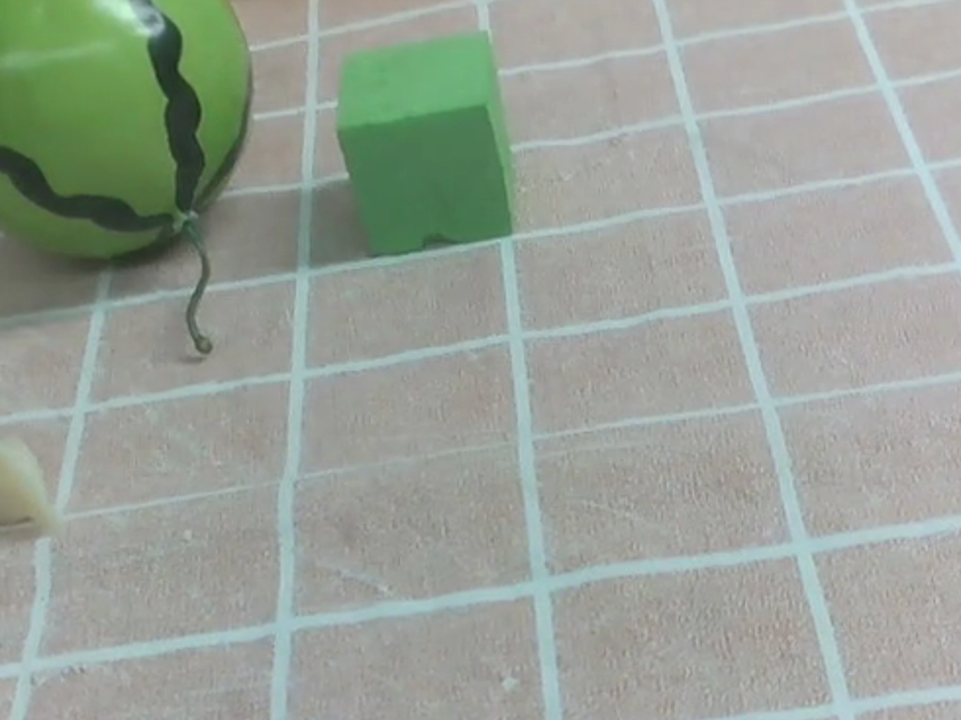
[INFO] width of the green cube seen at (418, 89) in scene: 4 centimetres
